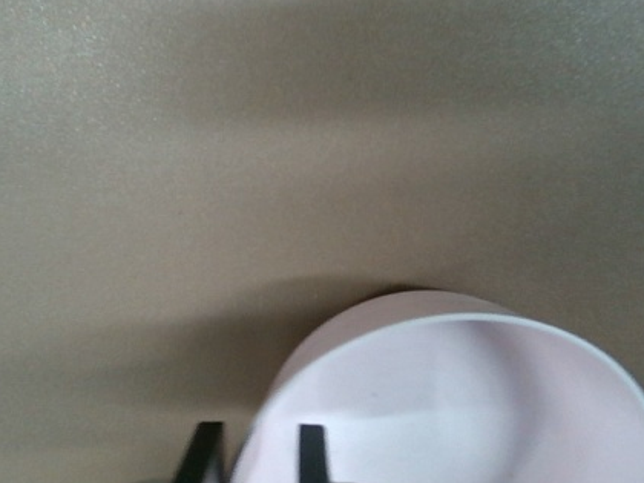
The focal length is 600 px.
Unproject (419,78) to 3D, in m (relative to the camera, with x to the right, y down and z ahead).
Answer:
(0.027, -0.045, 0.168)

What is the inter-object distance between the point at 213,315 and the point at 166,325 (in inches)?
0.61

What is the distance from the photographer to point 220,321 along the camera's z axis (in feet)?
0.603

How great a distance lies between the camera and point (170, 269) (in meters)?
0.178

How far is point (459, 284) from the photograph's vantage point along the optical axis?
0.186 metres

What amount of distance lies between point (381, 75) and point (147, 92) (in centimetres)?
6.5

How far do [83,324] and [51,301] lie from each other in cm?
1.2

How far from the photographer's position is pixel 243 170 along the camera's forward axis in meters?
0.172

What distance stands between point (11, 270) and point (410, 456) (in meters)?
0.135

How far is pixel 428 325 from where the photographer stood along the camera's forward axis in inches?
6.80

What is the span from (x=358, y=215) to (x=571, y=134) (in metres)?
0.066

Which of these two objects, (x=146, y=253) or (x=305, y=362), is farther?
(x=146, y=253)

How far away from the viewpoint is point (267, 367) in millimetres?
189

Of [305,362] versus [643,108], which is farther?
[643,108]

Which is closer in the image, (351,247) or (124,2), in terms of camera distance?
(124,2)

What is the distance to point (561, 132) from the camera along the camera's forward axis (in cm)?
17.5

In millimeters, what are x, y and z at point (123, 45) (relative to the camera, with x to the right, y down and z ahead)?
(-54, -53, 160)

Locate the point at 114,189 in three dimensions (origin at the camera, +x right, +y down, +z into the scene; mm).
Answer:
(-60, -15, 170)

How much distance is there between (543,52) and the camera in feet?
0.552

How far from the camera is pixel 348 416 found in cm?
18.1

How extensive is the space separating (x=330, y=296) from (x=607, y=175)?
90 mm
